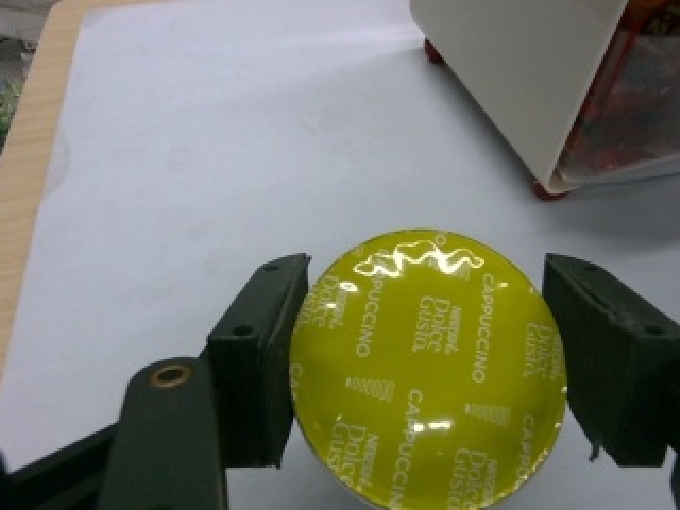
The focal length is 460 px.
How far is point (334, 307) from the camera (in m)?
0.090
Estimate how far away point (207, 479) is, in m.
0.049
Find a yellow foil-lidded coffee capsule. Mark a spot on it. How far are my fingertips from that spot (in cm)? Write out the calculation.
Where the fingertips would meet: at (428, 286), depth ~ 11.4 cm
Yellow foil-lidded coffee capsule: at (428, 355), depth ~ 8.5 cm
Ahead = object depth - fingertip depth = 8.5 - 11.4 = -2.9 cm
Right of the fingertips ~ -0.2 cm
Down from the fingertips ~ 1.1 cm
Straight-line distance = sqrt(ahead**2 + right**2 + down**2) = sqrt((-2.9)**2 + (-0.2)**2 + 1.1**2) = 3.1 cm
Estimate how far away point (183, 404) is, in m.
0.061
